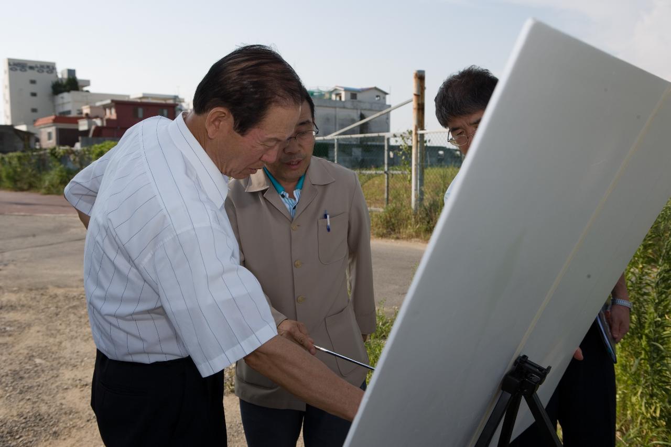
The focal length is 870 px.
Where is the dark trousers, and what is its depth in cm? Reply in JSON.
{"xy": [158, 403], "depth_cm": 225.7}
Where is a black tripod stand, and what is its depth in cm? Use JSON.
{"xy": [512, 400], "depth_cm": 190.9}
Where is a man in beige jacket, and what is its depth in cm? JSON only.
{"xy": [303, 279], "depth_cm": 291.2}
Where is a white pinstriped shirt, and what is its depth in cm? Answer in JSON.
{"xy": [165, 253], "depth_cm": 199.8}
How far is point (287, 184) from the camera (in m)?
3.000
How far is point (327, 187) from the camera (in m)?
3.011
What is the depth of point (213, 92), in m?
2.271
